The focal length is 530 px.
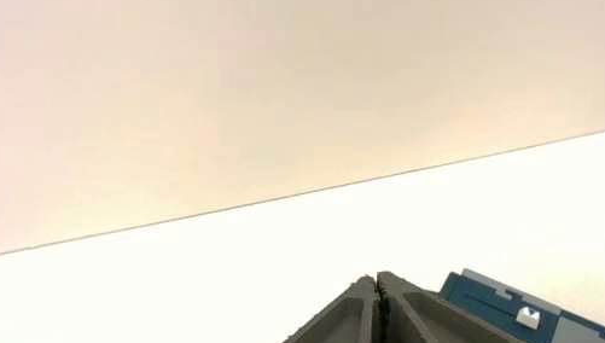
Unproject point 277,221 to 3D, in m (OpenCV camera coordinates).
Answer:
(-0.033, 0.068, 0.706)

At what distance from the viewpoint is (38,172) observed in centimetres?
61.6

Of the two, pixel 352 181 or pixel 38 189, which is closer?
pixel 38 189

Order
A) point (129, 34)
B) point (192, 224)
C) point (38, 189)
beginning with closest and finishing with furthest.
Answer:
point (129, 34)
point (38, 189)
point (192, 224)

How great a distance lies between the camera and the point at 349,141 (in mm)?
699

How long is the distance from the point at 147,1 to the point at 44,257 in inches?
14.15

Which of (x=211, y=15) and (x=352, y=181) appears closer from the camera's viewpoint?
(x=211, y=15)

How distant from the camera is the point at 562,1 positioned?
0.64 m

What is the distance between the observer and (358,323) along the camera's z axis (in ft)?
0.34

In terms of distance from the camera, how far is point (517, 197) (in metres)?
0.72

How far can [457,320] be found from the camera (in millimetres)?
99

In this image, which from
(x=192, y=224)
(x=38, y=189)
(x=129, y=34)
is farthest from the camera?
(x=192, y=224)

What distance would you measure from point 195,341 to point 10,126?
30.0 cm

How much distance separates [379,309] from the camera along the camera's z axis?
120mm

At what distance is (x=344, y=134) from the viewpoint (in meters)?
0.69

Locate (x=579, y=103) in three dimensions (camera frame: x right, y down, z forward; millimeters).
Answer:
(414, -103, 759)

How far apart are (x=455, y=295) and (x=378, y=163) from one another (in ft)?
0.91

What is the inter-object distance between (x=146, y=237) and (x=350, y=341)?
2.099 feet

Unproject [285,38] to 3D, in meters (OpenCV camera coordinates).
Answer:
(-0.017, -0.145, 0.585)

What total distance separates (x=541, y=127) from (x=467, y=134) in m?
0.13

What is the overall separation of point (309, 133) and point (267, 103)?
0.245 feet

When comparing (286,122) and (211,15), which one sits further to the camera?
(286,122)

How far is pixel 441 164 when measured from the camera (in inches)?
30.40
